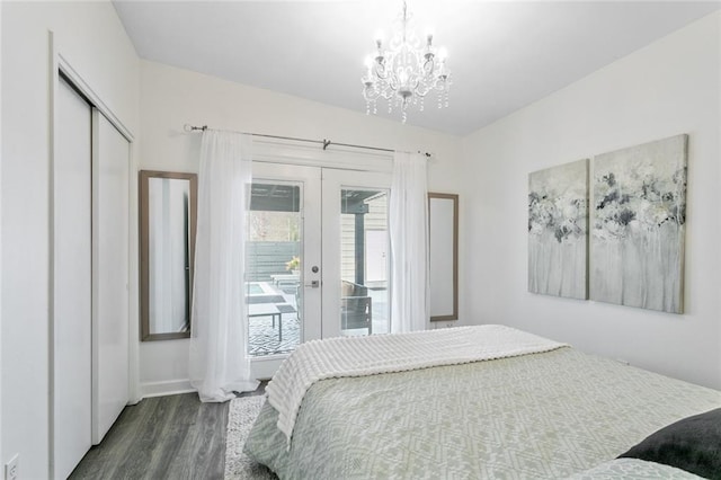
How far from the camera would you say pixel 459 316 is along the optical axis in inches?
165

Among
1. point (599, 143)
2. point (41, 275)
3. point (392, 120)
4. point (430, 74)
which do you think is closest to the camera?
point (41, 275)

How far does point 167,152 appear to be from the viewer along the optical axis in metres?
3.13

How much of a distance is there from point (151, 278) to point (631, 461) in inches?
131

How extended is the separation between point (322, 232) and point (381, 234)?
668mm

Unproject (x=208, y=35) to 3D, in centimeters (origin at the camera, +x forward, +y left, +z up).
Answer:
(263, 112, 151)

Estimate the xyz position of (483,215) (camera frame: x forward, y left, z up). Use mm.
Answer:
(3854, -1335, 262)

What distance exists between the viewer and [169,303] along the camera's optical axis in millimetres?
3148

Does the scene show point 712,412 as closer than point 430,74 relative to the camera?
Yes

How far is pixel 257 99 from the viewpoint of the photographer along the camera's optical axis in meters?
3.38

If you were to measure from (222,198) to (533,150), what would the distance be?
2.80m

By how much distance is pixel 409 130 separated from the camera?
396cm

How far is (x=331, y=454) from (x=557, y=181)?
2737 mm

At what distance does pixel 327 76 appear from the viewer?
10.1 ft

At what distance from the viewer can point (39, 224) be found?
4.91ft

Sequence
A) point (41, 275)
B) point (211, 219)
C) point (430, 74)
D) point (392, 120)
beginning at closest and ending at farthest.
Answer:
point (41, 275) → point (430, 74) → point (211, 219) → point (392, 120)

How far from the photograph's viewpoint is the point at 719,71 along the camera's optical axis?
6.37 feet

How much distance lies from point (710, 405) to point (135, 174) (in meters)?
3.73

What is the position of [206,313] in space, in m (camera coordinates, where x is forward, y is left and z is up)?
(3.09, 1.33, -0.64)

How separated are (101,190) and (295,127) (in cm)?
178

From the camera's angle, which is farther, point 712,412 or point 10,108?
point 10,108

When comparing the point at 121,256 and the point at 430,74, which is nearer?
the point at 430,74

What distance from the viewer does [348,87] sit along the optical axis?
3236mm
